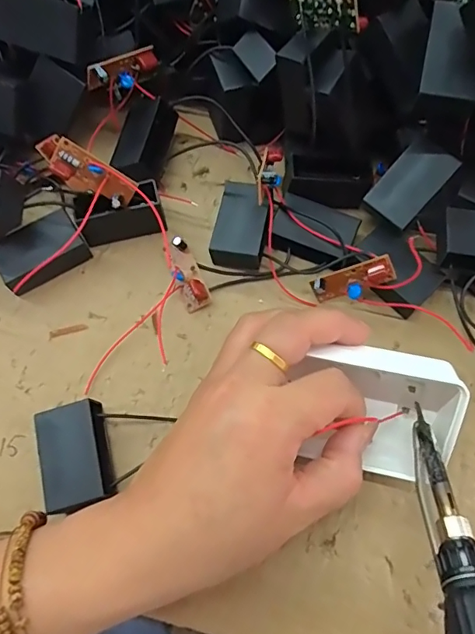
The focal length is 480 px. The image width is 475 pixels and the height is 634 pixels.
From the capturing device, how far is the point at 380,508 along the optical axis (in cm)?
23.7

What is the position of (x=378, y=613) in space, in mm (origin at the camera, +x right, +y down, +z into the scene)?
(65, 137, 222)

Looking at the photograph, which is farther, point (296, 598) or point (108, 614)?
point (296, 598)

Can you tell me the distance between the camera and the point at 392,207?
10.44 inches

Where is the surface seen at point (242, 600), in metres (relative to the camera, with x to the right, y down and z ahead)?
(0.003, 0.131, 0.224)

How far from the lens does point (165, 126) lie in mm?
312

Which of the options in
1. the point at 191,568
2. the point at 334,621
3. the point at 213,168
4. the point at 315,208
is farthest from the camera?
the point at 213,168

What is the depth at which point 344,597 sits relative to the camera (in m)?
0.224

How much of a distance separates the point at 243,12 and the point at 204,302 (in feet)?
0.508

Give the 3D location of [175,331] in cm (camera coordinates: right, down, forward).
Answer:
(-3.5, 0.8, 27.1)

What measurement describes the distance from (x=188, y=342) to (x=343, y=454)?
106mm

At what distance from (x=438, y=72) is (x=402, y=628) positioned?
0.257 m

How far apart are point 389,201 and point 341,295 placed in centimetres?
5.7

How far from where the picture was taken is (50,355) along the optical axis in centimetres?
26.8

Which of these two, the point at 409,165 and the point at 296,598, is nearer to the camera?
the point at 296,598

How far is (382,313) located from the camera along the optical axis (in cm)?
27.6

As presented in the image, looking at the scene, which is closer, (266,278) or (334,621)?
(334,621)

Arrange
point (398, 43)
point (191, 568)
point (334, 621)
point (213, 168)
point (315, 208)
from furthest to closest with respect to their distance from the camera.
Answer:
point (213, 168)
point (315, 208)
point (398, 43)
point (334, 621)
point (191, 568)

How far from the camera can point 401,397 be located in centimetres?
23.4

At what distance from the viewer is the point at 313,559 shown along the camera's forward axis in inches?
9.02

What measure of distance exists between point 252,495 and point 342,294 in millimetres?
132

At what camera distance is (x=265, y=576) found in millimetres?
227

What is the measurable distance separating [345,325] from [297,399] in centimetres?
4.7
